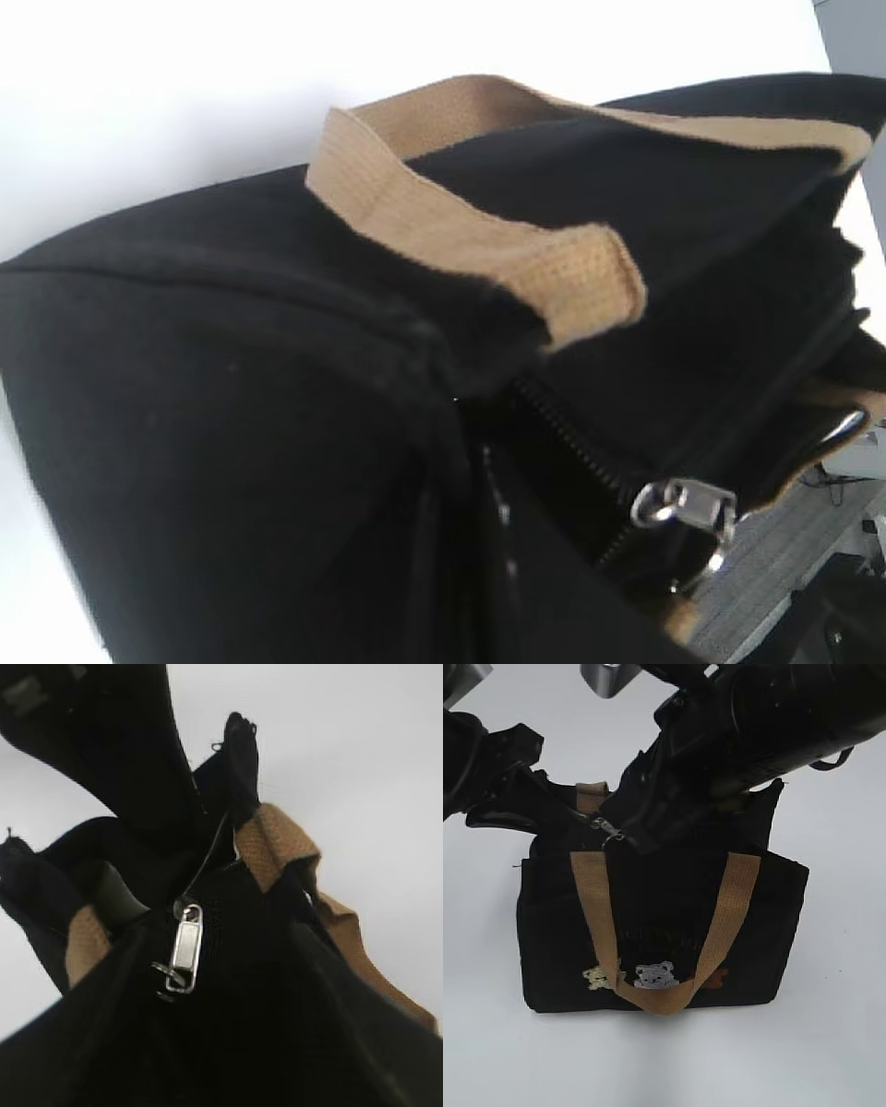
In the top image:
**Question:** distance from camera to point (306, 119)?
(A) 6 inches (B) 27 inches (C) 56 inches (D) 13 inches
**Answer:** D

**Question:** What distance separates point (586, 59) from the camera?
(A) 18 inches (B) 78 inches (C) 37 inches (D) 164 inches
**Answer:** A

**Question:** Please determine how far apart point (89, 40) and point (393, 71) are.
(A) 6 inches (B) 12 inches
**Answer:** A

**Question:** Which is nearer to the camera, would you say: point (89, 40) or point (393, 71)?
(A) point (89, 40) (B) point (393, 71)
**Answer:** A

